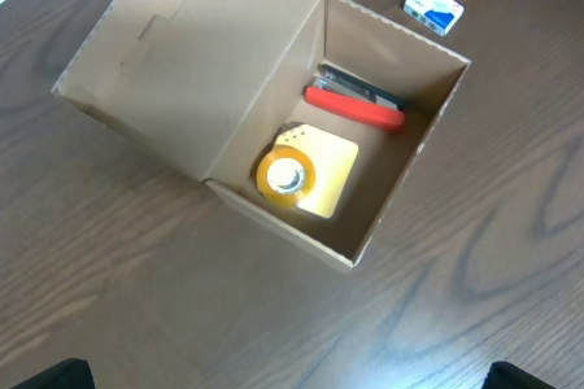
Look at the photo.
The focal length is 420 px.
> To reach the box at (190, 71) from the image centre, should the gripper move away from or towards the image's left edge?
Towards
> To get the box at (190, 71) out of the picture by the longest sideways route, do I slide it right or left?
Right
